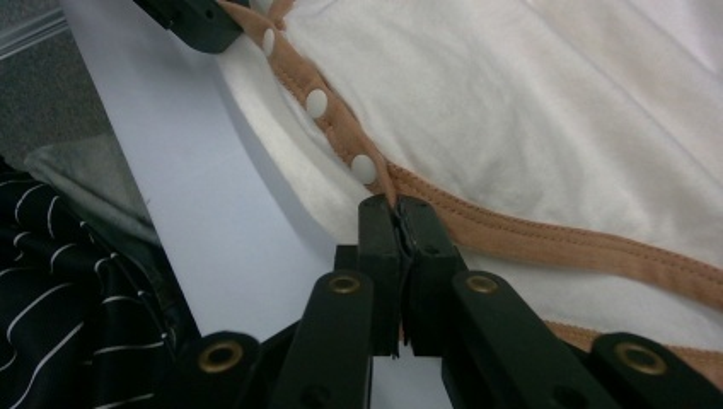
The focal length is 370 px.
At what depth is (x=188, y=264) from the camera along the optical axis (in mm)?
133

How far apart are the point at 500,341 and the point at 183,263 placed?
11.5 centimetres

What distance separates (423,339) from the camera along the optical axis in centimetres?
7.7

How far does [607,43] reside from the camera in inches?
5.91

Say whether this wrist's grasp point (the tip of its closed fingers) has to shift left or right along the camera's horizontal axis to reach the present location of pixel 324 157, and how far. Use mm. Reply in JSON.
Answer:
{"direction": "left", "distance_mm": 22}

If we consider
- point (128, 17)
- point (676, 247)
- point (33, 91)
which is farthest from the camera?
point (33, 91)

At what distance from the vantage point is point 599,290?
0.104m

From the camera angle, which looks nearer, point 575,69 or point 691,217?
point 691,217

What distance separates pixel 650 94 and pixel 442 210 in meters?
0.101

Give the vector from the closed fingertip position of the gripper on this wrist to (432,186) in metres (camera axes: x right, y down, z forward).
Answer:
(0.014, -0.012, 0.006)

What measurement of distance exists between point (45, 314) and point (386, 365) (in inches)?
6.91

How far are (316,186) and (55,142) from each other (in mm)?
1121

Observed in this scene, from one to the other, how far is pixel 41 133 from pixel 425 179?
46.87 inches

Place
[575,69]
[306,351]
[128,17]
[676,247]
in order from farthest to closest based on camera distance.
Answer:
[128,17]
[575,69]
[676,247]
[306,351]

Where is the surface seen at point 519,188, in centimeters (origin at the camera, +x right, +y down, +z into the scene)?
(5.7, -0.6, 13.4)

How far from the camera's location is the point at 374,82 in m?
0.144

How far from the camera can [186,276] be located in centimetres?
13.1

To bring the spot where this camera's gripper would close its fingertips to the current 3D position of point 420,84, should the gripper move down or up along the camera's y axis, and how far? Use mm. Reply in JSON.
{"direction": "up", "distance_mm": 53}

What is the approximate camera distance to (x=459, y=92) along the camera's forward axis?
0.146m

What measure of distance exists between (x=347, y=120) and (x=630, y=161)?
0.102 metres

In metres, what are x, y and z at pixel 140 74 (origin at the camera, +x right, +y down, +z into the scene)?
(-0.099, -0.059, 0.166)

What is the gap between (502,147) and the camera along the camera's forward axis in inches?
5.44

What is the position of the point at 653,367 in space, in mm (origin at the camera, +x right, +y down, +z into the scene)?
(42, 23, 53)

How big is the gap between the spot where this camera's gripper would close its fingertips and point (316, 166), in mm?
37

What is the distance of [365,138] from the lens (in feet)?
0.399

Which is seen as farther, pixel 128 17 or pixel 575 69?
pixel 128 17

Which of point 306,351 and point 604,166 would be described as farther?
point 604,166
